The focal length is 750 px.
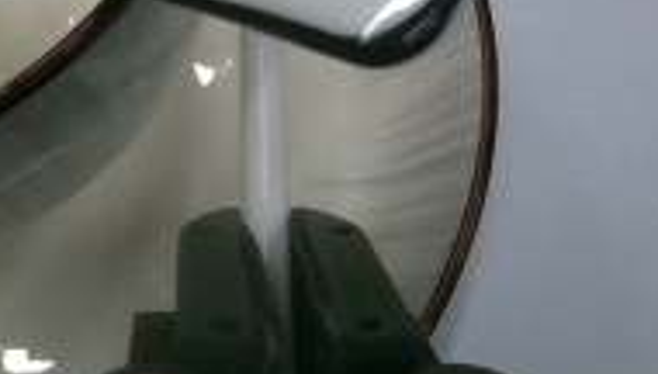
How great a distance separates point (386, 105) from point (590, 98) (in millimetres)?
47

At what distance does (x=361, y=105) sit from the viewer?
0.457 feet

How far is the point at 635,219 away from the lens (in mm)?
150

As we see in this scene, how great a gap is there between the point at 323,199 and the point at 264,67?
25mm

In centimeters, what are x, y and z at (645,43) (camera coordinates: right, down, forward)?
(6.2, -2.8, 16.5)

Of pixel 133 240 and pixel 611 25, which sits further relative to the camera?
pixel 611 25

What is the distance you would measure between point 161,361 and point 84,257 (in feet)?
0.20

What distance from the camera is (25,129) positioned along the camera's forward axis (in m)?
0.07

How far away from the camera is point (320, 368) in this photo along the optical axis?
8.1 centimetres

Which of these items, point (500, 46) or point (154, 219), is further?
point (500, 46)

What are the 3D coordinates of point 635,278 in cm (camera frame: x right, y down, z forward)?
(5.4, 1.7, 14.5)

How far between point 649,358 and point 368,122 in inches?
2.48

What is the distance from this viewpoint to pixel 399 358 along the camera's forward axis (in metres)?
0.08

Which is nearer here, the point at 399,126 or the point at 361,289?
the point at 361,289

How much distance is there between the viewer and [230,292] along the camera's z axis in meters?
0.08

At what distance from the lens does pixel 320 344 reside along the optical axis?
81 millimetres

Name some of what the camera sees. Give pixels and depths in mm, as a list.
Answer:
- saucer (431, 136): 126 mm
- white chopstick (261, 122): 115 mm

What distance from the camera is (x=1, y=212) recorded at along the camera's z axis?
90 mm
